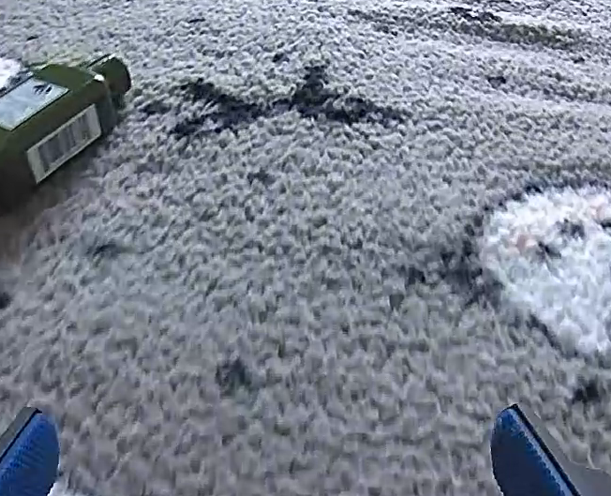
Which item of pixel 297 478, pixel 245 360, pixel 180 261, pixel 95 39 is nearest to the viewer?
pixel 297 478

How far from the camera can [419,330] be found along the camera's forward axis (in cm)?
16.1

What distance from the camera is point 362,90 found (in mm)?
242

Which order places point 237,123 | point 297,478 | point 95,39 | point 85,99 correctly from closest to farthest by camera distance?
point 297,478, point 85,99, point 237,123, point 95,39

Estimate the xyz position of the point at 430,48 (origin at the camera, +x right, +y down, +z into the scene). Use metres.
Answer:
(0.063, -0.099, 0.273)

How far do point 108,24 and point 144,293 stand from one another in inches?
7.83

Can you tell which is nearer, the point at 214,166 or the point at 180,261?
the point at 180,261

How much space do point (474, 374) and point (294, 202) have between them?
83mm

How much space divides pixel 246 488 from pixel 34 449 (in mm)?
53

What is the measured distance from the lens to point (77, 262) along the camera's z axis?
178 mm

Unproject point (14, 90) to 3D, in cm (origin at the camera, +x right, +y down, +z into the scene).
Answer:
(-11.6, -6.4, 20.6)

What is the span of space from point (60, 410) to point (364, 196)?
120mm

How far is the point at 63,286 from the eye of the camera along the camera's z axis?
17.0cm

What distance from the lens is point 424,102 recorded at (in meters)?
0.24

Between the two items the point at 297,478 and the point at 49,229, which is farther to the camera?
the point at 49,229

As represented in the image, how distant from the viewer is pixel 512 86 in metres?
0.25

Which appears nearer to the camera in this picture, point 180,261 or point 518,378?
point 518,378

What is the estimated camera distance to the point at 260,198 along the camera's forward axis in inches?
7.73

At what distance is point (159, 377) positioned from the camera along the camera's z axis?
14.9cm

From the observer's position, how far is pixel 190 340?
0.16 m

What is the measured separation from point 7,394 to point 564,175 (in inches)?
8.14

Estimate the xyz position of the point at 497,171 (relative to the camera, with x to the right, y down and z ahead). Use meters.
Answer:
(0.072, -0.029, 0.209)

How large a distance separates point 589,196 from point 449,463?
0.401 ft
